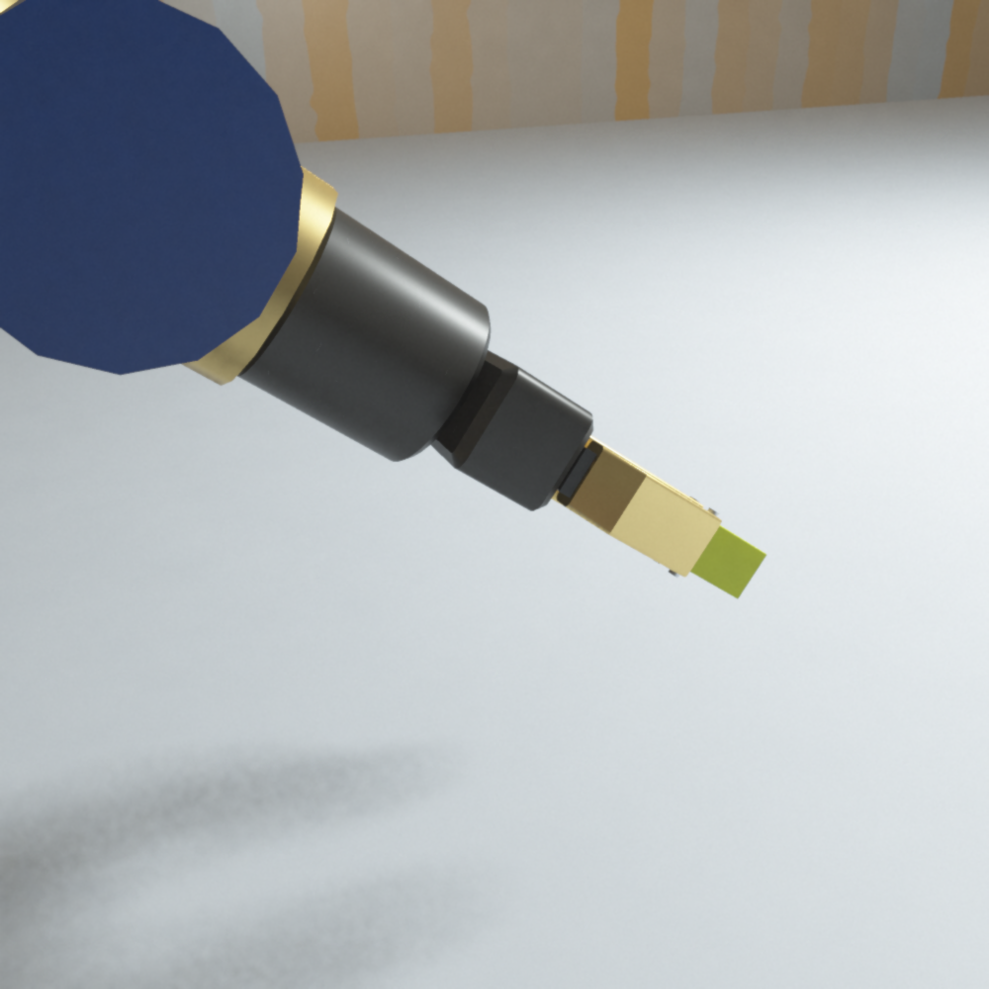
Prompt: I want to know how far pixel <895, 435> is from the camera.
Response: About 84cm from the camera.

Prompt: Say the depth of pixel <445, 365>.
Response: Its depth is about 35cm.

Prompt: Now find how far pixel <445, 365> is from pixel <171, 854>.
Response: Somewhere around 25cm.

Prompt: So how far away from us is pixel <171, 854> in this picture?
Response: Close to 44cm.

Prompt: What's the distance between pixel <893, 469> and pixel <895, 435>?
Response: I'd say 7cm.

Prompt: Measured from the camera, is pixel <715, 563> farther than pixel <893, 469>? Answer yes or no.
Response: no

Prompt: Next: depth of pixel <422, 696> minus depth of pixel <337, 404>.
Response: Roughly 18cm farther from the camera.

